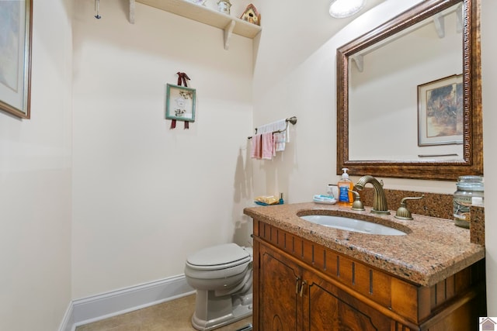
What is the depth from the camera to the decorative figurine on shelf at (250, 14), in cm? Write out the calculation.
Opposite edges: (240, 16), (260, 24)
Actual span across the view ≈ 22.4 cm
Apparent span = √((260 - 240)² + (24 - 16)²) = 22 px
Focal length ≈ 220 px
Distance = focal length · actual span / apparent span = 220 · 22.4 / 22 = 224.0 cm
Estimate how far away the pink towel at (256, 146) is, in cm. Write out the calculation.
Opposite edges: (256, 134), (256, 158)
Actual span across the view ≈ 22.4 cm
Apparent span = 158 - 134 = 24 px
Distance = focal length · actual span / apparent span = 220 · 22.4 / 24 = 205.3 cm
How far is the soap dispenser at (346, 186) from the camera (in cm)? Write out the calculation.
Opposite edges: (345, 167), (346, 205)
Actual span across the view ≈ 22.3 cm
Apparent span = √((346 - 345)² + (205 - 167)²) = 38 px
Distance = focal length · actual span / apparent span = 220 · 22.3 / 38 = 129.1 cm
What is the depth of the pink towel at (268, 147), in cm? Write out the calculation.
Opposite edges: (267, 132), (267, 159)
Actual span across the view ≈ 23.3 cm
Apparent span = 159 - 132 = 27 px
Distance = focal length · actual span / apparent span = 220 · 23.3 / 27 = 189.9 cm
